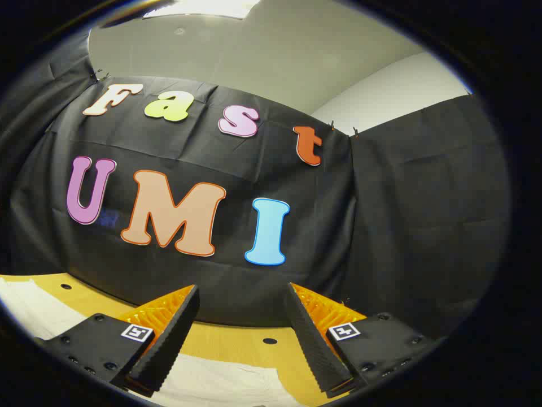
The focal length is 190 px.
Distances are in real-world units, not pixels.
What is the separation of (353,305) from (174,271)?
87.1 cm

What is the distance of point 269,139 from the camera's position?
2.773ft

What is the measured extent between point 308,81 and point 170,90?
2.111 metres

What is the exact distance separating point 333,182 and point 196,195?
0.760m

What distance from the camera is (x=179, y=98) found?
0.681 metres

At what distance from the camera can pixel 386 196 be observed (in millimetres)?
894

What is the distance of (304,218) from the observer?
2.676 feet

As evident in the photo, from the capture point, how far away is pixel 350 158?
3.950 ft

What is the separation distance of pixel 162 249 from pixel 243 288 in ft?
1.095

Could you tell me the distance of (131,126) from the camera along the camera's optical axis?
53.9 centimetres

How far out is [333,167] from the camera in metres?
1.054

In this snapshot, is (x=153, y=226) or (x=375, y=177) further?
(x=375, y=177)

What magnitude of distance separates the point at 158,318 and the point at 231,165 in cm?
67.6

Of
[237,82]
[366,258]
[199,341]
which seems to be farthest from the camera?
[237,82]

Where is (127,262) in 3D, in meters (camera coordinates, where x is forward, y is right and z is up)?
(0.464, -0.502, -0.239)

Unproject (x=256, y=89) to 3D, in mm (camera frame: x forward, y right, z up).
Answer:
(2143, -135, 1871)

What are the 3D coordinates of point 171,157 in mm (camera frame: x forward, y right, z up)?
(589, -368, 203)

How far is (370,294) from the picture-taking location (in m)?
0.703

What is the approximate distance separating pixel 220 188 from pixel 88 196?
53.8cm

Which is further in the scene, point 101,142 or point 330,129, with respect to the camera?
point 330,129

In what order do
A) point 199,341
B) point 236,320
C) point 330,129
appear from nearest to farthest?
point 199,341, point 236,320, point 330,129

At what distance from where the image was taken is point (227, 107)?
2.584 ft

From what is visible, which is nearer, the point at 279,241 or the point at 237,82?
the point at 279,241
